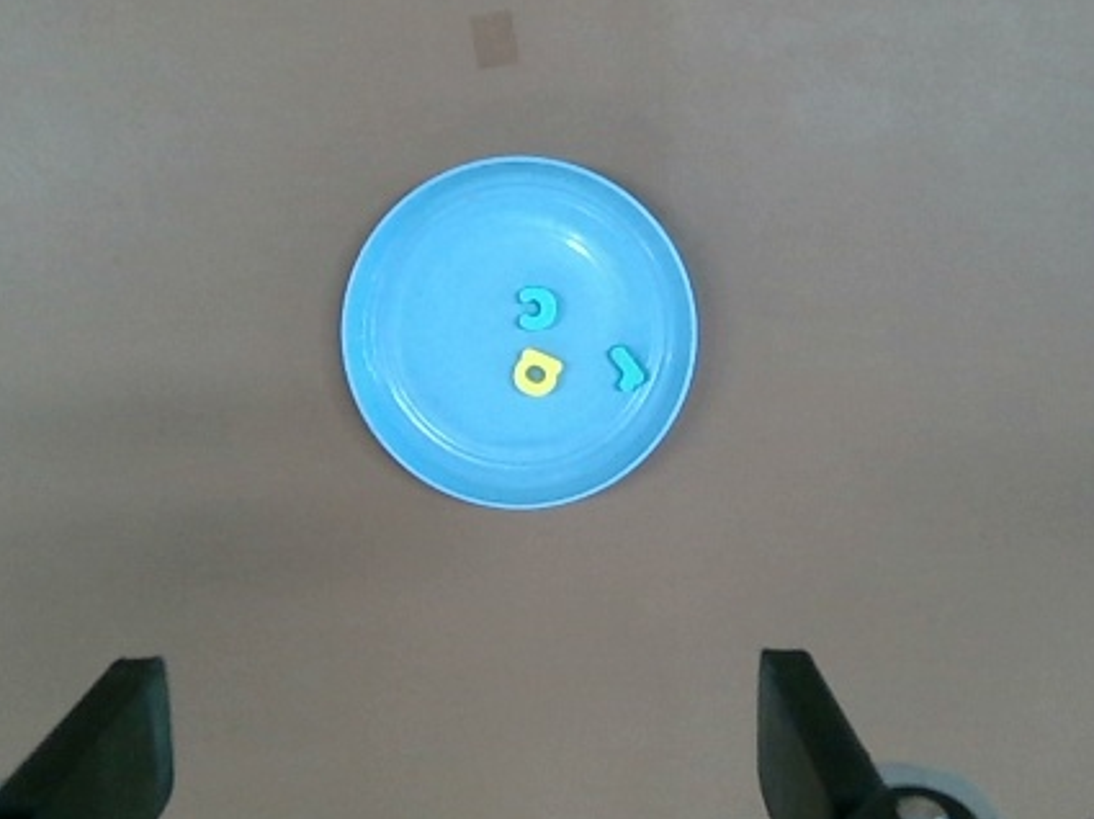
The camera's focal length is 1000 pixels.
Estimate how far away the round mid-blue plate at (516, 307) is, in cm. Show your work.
Real size ≈ 19.7 cm
Edge pixels: (343, 333), (696, 333)
Size in the image = 696 - 343 = 353 px
Distance = focal length · real size / size in the image = 1000 · 19.7 / 353 = 55.8 cm
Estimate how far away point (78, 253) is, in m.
0.576
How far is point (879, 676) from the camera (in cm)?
59.8
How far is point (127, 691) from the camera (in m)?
0.136
